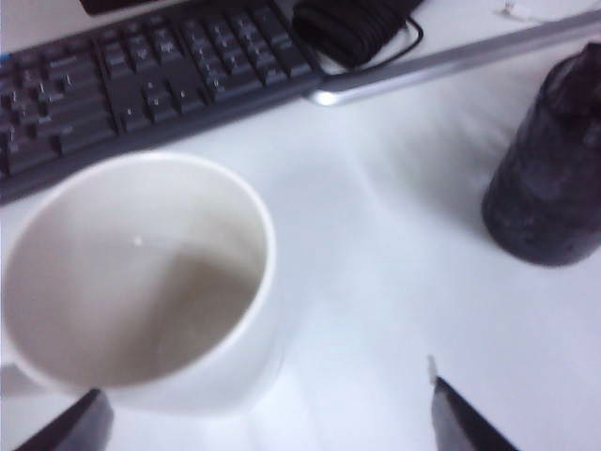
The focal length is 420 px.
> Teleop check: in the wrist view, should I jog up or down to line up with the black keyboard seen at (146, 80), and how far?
Roughly 21 mm up.
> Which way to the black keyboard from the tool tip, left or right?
Left.
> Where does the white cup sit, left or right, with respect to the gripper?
Hmm, left.
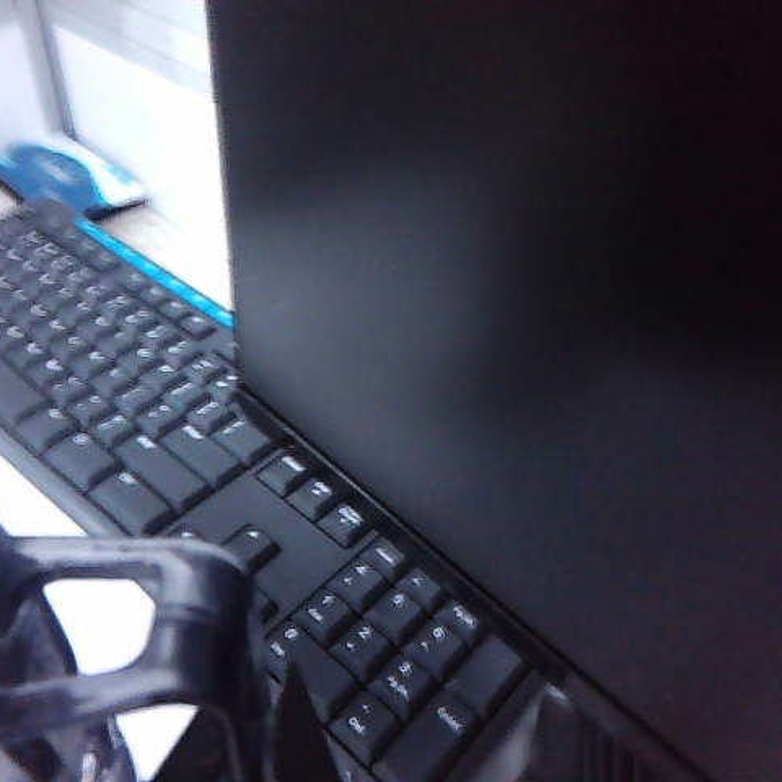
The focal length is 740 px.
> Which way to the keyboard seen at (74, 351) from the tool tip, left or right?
Left.
